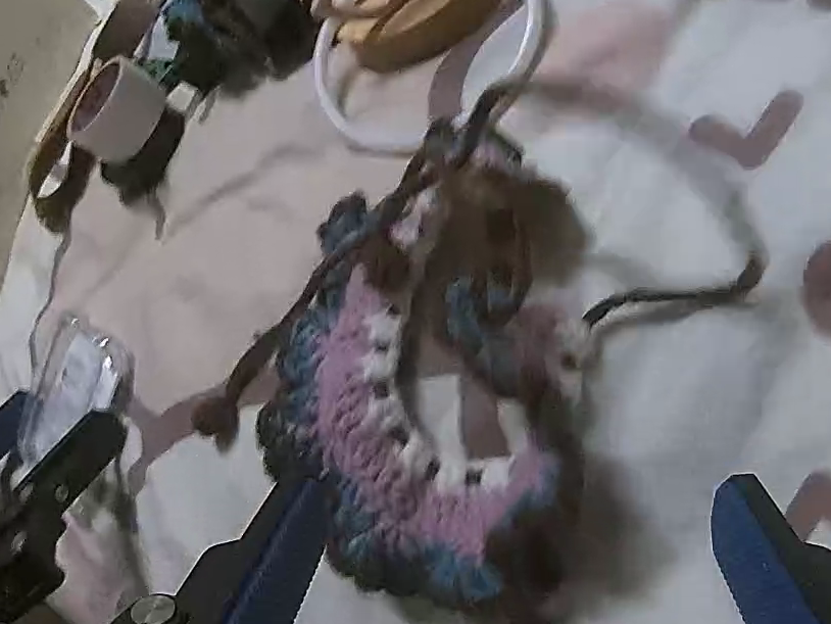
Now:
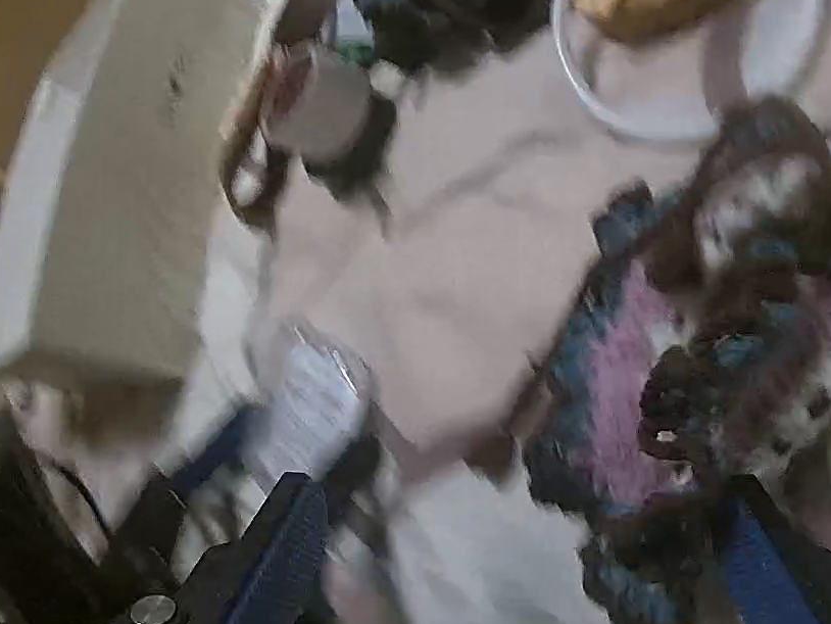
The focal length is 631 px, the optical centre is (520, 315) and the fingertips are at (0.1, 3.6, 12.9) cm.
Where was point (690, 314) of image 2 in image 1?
[402, 306]
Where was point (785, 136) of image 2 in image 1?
[475, 151]
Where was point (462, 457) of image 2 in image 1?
[195, 426]
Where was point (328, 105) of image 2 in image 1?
[127, 114]
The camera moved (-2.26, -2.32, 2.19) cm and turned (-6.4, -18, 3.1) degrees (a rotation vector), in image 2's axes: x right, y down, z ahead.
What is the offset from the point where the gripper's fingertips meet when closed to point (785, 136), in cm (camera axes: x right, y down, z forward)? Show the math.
Match in image 1: (475, 151)
Lens distortion: too large to triangulate
Depth by eye: about 11.2 cm
Right of the camera: about 5.2 cm
Down from the camera: about -3.5 cm
Offset = (right, down, depth) - fingertips = (5.2, -3.5, 11.2) - (0.1, 3.6, 12.9) = (5.1, -7.1, -1.7) cm
Between the fingers? no
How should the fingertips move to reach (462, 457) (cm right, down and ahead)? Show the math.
Match in image 1: (195, 426)
Lens distortion: too large to triangulate
Depth by eye: about 18.6 cm
Right of the camera = (x - centre x) * depth / focal length = (462 - 520) * 18.6 / 631 = -1.7 cm
Down from the camera = (y - centre y) * depth / focal length = (457 - 315) * 18.6 / 631 = 4.2 cm
Offset = (right, down, depth) - fingertips = (-1.7, 4.2, 18.6) - (0.1, 3.6, 12.9) = (-1.8, 0.6, 5.7) cm
Between the fingers? no
